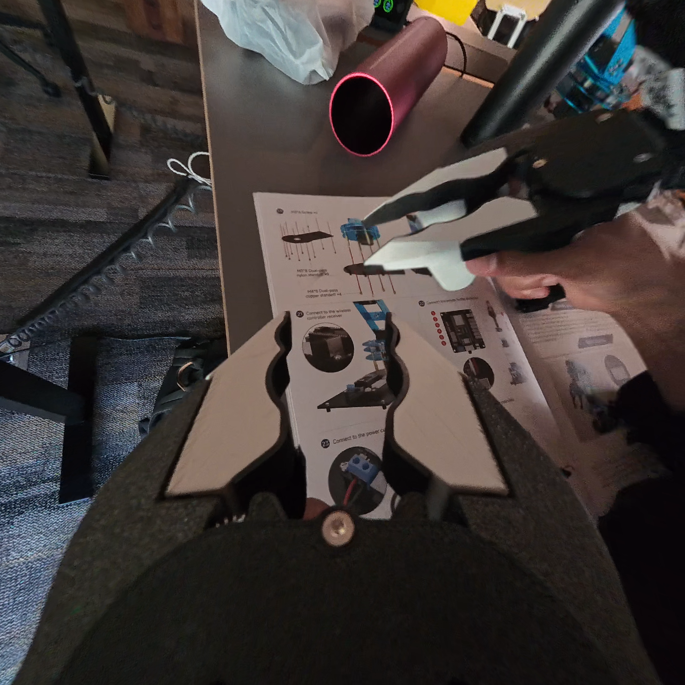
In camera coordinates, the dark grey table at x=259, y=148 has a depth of 9.5 in.
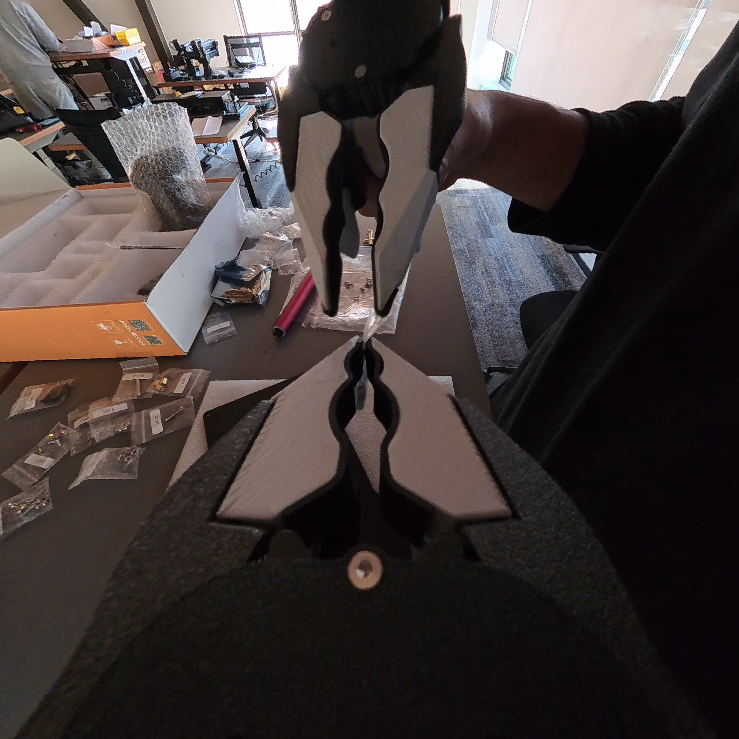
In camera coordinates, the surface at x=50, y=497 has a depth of 11.6 in.
